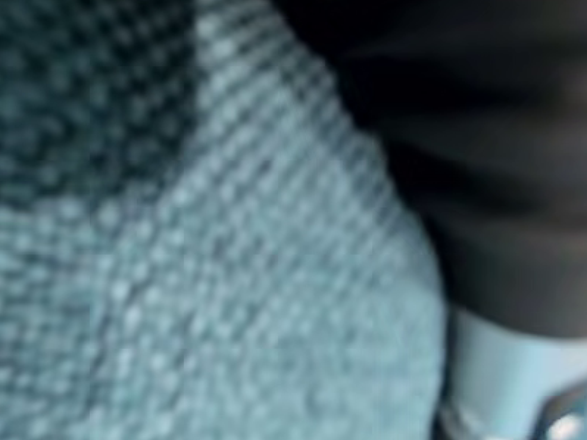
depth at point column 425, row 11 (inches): 2.2
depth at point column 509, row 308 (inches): 3.1
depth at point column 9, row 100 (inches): 2.0
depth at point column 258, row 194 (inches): 2.7
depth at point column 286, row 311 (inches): 2.8
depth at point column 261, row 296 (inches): 2.7
